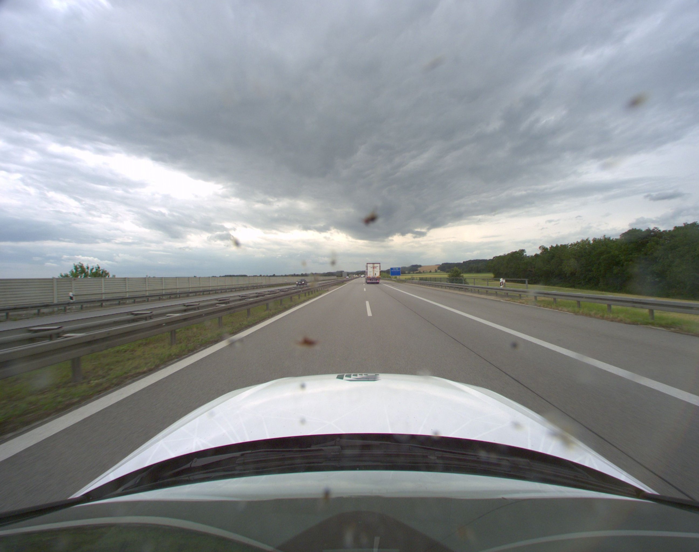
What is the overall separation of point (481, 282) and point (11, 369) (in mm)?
23590

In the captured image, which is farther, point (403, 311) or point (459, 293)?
point (459, 293)

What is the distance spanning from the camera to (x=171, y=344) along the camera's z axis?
236 inches

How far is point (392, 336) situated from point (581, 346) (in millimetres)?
3961

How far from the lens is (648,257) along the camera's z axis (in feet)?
239

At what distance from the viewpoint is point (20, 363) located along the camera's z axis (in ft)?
10.0

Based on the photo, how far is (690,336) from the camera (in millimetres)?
6305

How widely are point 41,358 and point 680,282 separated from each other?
362 feet

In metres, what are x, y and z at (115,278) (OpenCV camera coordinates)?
(-19.27, 0.35, 21.08)

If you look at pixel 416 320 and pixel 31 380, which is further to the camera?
pixel 416 320

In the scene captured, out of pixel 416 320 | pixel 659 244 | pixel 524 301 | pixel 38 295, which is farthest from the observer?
pixel 659 244

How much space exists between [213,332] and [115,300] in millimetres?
18671

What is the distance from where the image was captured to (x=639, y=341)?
19.5 feet

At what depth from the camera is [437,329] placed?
24.4ft

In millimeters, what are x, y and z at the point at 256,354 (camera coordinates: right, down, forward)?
(-1947, 1574, 5193)

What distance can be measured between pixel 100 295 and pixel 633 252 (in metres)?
117

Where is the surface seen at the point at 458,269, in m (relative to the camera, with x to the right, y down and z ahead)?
(17.70, -0.87, 44.26)

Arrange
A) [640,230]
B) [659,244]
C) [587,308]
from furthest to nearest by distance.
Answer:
[640,230] > [659,244] > [587,308]

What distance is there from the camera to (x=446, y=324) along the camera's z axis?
26.7 ft

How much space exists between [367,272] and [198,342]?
1683 inches

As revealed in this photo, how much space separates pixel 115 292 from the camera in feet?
68.6

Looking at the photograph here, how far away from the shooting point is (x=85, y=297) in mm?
18744

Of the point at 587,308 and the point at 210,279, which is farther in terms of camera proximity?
the point at 210,279
